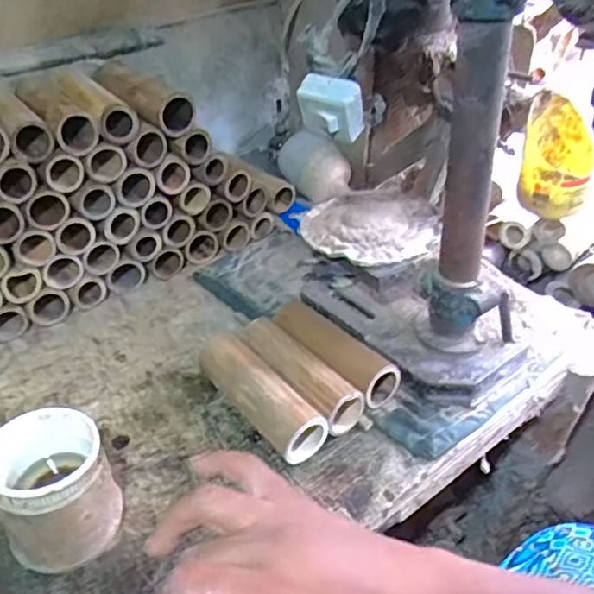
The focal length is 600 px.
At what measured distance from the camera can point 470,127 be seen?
1.851 ft

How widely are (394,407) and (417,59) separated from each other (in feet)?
1.587

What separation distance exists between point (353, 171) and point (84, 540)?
720mm

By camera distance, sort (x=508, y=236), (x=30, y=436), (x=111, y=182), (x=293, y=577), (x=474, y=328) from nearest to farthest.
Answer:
(x=293, y=577)
(x=30, y=436)
(x=474, y=328)
(x=111, y=182)
(x=508, y=236)

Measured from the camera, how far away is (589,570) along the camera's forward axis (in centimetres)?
58.3

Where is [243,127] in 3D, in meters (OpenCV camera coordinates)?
(-0.098, -0.312, 1.102)

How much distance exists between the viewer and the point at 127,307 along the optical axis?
877mm

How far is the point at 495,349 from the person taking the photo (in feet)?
2.338

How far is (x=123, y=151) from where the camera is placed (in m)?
0.782

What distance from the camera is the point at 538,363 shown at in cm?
73.4

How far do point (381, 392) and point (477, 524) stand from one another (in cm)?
54.9

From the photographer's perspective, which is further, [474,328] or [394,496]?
[474,328]

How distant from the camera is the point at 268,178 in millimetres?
1008

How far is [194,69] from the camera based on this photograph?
98.4cm

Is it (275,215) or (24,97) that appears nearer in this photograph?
(24,97)

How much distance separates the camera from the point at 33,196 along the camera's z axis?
740 mm

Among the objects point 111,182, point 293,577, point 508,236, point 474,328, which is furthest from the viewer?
point 508,236

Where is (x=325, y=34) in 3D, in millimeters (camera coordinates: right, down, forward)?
(23, -213, 485)

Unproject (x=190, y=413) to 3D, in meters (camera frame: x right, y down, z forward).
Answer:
(-0.125, 0.138, 0.706)

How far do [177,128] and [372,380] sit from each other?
0.436m

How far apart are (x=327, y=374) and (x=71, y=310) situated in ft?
1.336

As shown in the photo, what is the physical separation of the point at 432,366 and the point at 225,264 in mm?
390

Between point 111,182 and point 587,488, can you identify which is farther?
point 587,488
